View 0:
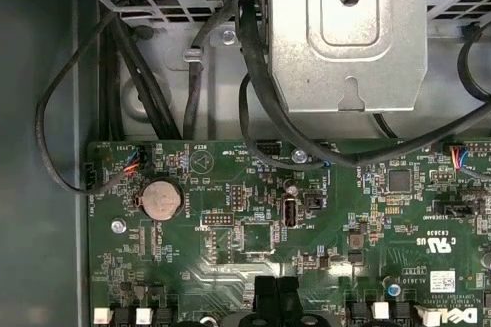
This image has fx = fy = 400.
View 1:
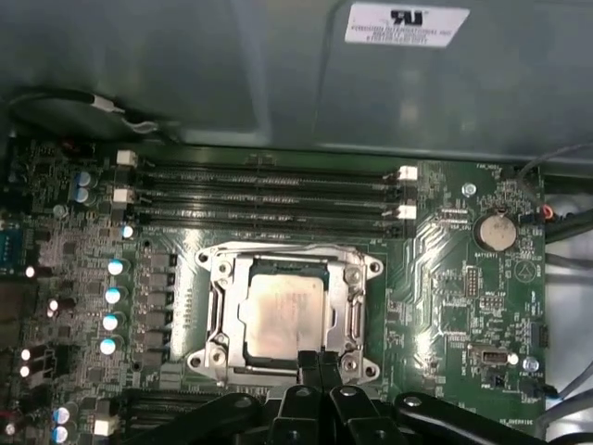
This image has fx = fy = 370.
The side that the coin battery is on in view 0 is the left.
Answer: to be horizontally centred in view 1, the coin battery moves left.
